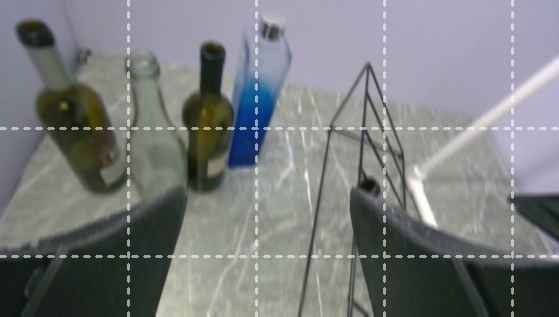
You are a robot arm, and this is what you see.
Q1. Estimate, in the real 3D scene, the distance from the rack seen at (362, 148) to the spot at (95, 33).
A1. 673 mm

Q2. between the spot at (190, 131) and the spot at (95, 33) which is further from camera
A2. the spot at (95, 33)

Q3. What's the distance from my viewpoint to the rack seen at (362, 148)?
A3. 683 mm

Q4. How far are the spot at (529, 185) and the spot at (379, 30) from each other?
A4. 601 mm

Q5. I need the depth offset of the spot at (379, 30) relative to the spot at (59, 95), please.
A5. 339 mm

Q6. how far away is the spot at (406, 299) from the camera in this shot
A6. 84 mm

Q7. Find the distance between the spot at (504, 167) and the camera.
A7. 808 mm

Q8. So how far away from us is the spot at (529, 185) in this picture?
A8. 778 mm

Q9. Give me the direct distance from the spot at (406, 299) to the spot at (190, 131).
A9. 358 mm

